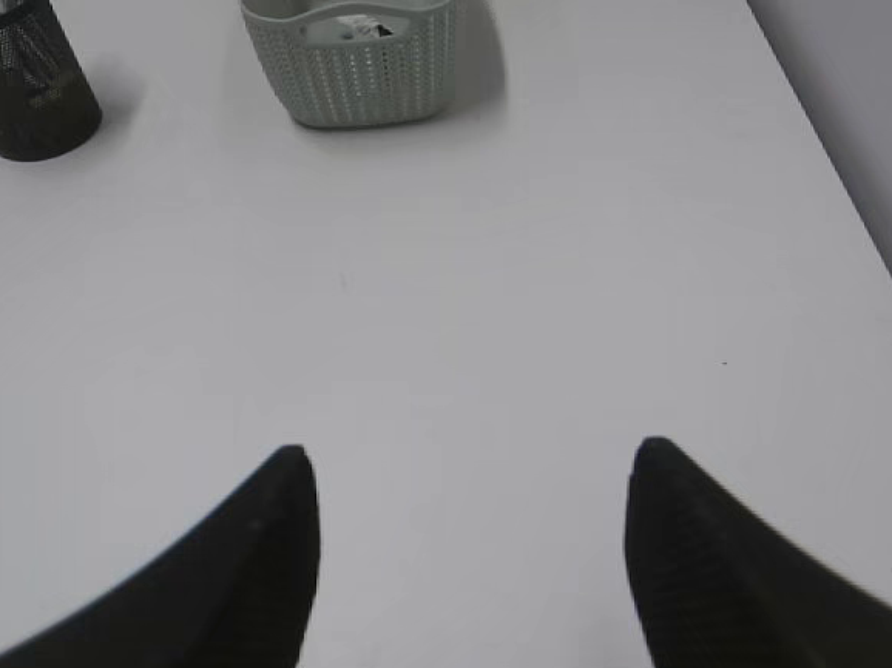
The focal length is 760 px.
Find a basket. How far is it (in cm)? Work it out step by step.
Position in the image: (344, 62)
Edges: (261, 64), (454, 64)
Span in pixels = 454 - 261 = 193 px
Actual span: about 12.7 cm
Distance = focal length * actual span / span in pixels = 760 * 12.7 / 193 = 50.0 cm
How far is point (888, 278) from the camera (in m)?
0.443
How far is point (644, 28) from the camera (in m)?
0.598
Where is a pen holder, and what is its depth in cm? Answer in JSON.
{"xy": [42, 108], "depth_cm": 50.6}
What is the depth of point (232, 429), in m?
0.389
